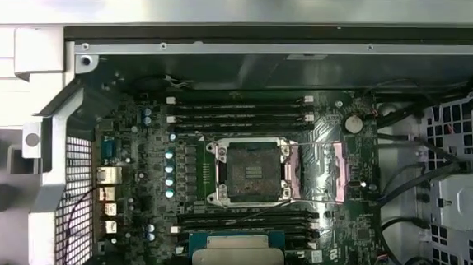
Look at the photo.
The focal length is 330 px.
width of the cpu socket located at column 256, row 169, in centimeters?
approximately 8.9cm
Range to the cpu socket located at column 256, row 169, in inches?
approximately 14.1in
